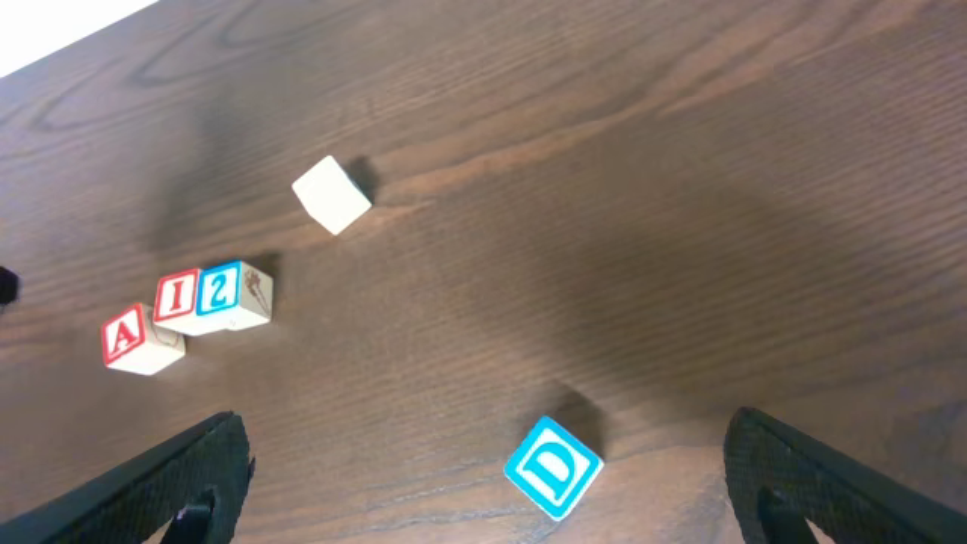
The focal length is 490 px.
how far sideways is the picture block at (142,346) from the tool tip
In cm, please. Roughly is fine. 20 cm left
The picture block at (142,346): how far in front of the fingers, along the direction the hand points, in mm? 167 mm
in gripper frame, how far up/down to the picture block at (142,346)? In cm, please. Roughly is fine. 9 cm down
